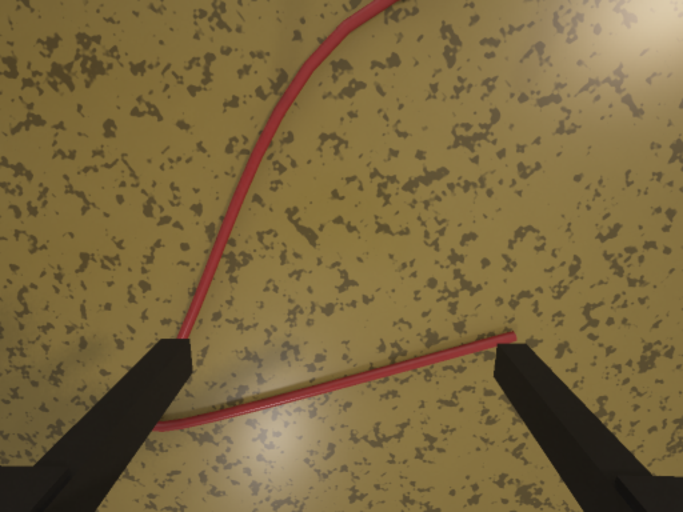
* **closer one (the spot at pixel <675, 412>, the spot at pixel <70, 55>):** The spot at pixel <70, 55>.
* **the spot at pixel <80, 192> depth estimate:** 22.6 cm.
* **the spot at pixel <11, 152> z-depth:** 22.1 cm.
